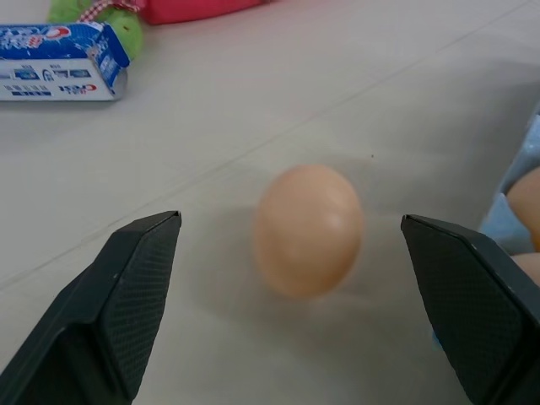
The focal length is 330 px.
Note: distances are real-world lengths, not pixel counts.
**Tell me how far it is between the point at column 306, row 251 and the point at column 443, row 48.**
214 mm

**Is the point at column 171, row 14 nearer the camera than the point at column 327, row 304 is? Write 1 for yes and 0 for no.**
0

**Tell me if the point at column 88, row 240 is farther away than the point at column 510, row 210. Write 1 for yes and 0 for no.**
1

